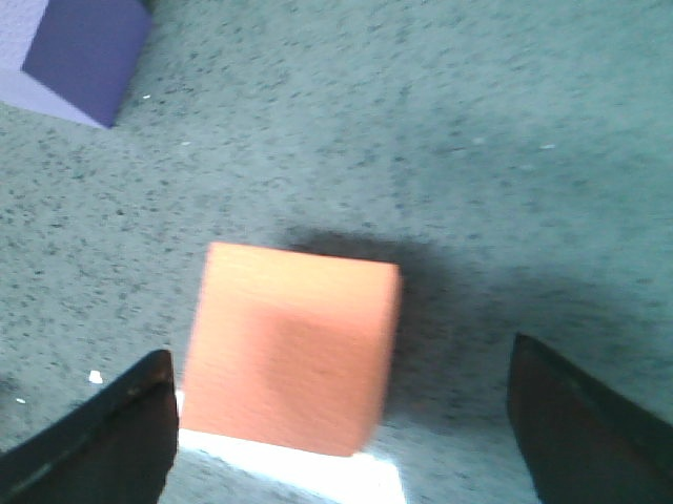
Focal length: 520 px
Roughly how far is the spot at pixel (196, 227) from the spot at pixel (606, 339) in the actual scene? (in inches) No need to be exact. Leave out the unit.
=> 7
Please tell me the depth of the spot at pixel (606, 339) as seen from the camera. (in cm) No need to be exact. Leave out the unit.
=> 20
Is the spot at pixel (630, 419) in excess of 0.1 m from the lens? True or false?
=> false
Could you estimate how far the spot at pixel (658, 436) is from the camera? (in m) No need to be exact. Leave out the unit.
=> 0.07
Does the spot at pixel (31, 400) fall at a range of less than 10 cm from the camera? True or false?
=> false
